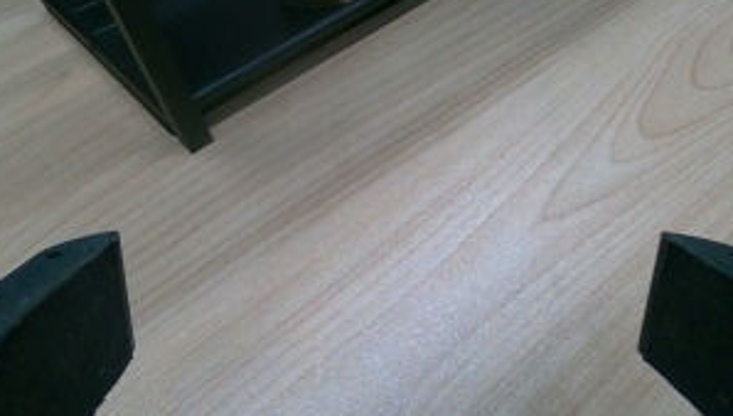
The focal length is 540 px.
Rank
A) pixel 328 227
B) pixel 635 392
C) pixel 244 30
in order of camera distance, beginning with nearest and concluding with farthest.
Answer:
pixel 635 392, pixel 328 227, pixel 244 30

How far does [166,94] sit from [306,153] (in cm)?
4.6

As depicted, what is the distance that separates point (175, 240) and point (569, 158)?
0.373ft

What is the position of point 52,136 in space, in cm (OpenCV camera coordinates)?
(-11.9, -2.7, 19.5)

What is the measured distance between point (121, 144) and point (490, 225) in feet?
0.430

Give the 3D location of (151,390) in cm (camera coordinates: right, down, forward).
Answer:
(-5.0, 4.2, 11.9)

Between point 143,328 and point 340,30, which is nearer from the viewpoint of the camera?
point 143,328

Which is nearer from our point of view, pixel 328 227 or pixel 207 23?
pixel 328 227

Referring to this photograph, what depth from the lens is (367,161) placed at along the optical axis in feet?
0.537

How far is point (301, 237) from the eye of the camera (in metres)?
0.146

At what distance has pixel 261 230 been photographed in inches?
5.88

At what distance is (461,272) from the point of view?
130mm

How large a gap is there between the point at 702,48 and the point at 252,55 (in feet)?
0.488

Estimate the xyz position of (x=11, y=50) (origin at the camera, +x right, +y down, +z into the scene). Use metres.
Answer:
(-0.175, -0.078, 0.252)

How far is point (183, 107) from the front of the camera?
165 millimetres

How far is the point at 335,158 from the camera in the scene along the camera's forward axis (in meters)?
0.166

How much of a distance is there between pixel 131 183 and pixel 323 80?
3.05 inches

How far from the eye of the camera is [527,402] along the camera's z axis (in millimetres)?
106

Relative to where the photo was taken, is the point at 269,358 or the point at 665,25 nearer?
the point at 269,358

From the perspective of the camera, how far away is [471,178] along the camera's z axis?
0.501 feet

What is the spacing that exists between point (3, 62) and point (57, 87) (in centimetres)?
5.0

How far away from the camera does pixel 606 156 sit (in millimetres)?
151

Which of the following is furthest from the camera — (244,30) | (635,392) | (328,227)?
(244,30)
